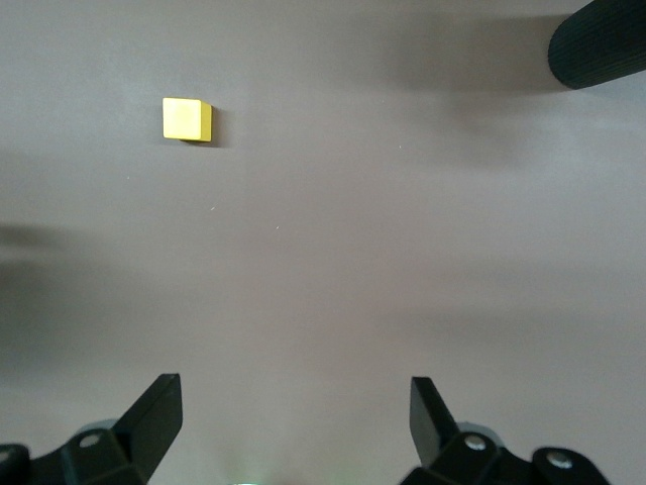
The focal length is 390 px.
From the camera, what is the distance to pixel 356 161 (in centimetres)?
55.4

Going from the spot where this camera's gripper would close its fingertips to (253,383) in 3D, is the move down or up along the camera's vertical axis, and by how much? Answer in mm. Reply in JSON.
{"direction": "down", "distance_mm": 164}

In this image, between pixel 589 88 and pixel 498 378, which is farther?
pixel 498 378

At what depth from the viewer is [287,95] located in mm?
540

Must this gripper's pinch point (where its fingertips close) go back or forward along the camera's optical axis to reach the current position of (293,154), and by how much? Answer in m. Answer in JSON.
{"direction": "forward", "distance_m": 0.391}

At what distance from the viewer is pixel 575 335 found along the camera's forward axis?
1.942ft

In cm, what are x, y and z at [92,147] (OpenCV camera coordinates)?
(-33.8, -14.1, 56.1)

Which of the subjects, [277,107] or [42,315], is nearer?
[277,107]

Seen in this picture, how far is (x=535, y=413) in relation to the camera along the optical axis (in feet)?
2.030

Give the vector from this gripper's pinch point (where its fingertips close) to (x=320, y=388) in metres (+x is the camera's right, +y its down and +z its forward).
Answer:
(0.003, 0.171, 0.459)

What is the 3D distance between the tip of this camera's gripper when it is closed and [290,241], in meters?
0.422

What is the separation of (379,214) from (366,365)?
23.7 centimetres

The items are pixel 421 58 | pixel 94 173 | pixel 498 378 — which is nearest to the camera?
pixel 421 58

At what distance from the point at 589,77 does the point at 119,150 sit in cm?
62.7

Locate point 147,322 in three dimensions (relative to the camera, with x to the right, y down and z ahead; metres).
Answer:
(-0.279, 0.124, 0.611)

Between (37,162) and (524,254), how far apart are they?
727 millimetres

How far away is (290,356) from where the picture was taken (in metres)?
0.614

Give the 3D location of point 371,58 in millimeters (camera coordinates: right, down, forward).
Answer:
(63, -252, 527)

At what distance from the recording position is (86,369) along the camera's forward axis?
0.629 meters

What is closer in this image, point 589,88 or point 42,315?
point 589,88

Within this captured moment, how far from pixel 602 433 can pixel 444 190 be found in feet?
1.553

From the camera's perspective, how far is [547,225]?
0.562m

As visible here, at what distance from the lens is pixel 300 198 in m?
0.567

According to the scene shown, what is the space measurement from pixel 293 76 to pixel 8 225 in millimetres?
484

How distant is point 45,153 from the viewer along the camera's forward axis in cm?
56.4

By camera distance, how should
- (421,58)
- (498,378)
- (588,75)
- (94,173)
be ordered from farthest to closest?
(498,378), (94,173), (421,58), (588,75)

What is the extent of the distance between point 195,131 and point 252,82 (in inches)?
4.26
